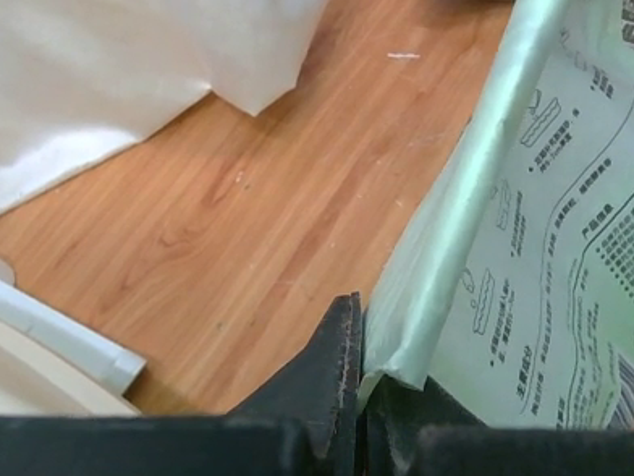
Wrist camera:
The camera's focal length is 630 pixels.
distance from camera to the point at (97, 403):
29.8cm
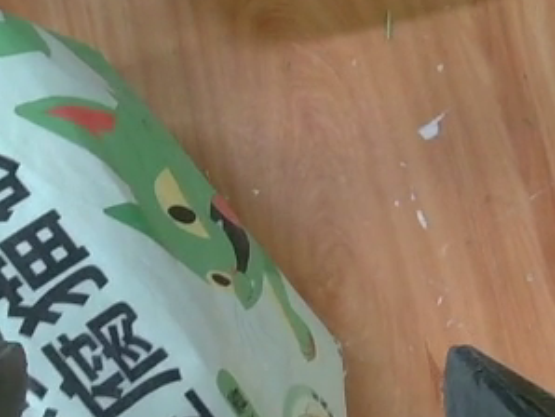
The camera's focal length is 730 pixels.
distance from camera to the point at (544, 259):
32.3cm
